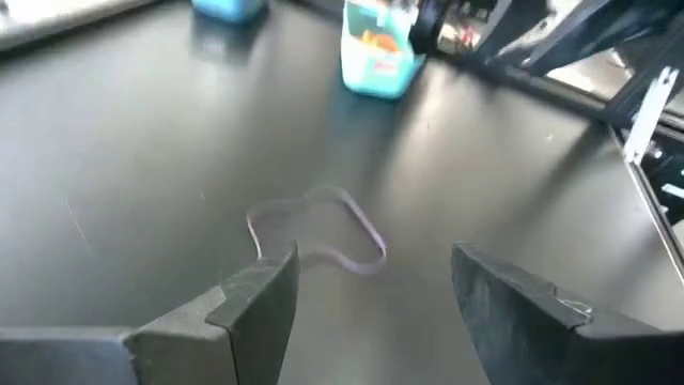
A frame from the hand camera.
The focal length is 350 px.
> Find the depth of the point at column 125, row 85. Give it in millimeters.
346 mm
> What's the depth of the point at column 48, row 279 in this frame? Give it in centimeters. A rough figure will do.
21 cm
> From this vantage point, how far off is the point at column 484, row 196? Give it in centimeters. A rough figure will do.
36 cm
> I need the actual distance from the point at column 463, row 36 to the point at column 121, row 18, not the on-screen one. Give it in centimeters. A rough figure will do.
52 cm
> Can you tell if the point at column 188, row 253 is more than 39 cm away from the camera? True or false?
False
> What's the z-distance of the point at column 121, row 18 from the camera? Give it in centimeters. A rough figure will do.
43 cm
